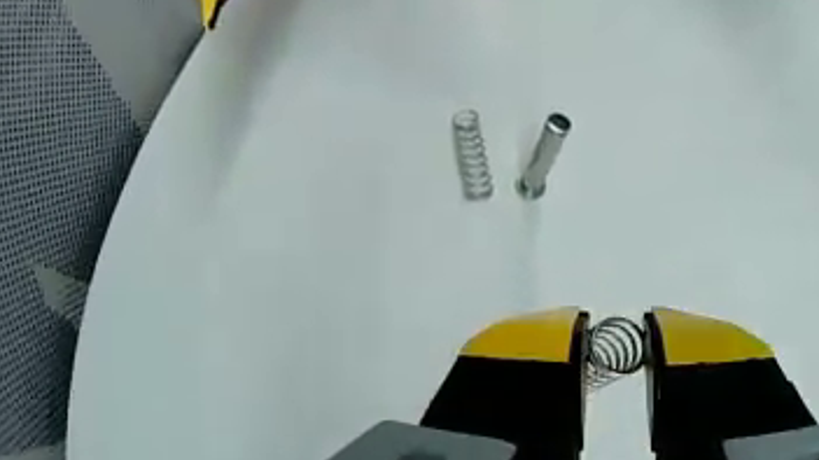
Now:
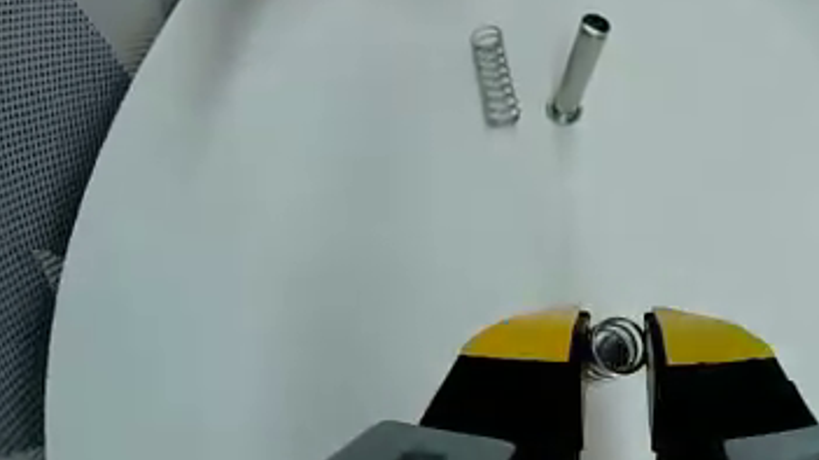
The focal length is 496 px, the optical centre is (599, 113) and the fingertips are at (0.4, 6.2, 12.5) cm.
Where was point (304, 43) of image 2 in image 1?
[305, 115]
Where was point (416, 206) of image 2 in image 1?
[404, 264]
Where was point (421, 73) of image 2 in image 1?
[408, 149]
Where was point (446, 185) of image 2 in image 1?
[430, 248]
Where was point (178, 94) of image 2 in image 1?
[190, 154]
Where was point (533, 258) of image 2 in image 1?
[502, 306]
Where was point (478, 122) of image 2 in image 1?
[457, 194]
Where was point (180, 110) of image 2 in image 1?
[192, 170]
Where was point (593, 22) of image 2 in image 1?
[557, 121]
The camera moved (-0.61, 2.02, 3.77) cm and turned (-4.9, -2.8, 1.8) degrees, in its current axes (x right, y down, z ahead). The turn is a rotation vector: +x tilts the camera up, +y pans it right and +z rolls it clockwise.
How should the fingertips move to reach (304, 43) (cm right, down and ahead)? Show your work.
Match in image 1: (305, 115)
Lens distortion: too large to triangulate
Depth ≈ 21.5 cm
Right of the camera ≈ -14.8 cm
Down from the camera ≈ -3.5 cm
Offset = (right, down, depth) - fingertips = (-14.8, -3.5, 21.5) - (0.4, 6.2, 12.5) = (-15.2, -9.7, 9.0) cm
Would closing now pinch that exact spot? no
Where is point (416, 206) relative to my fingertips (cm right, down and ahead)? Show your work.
Match in image 1: (404, 264)
Lens distortion: too large to triangulate
Depth ≈ 18.3 cm
Right of the camera ≈ -7.2 cm
Down from the camera ≈ 3.6 cm
Offset = (right, down, depth) - fingertips = (-7.2, 3.6, 18.3) - (0.4, 6.2, 12.5) = (-7.6, -2.6, 5.8) cm
Would closing now pinch that exact spot? no
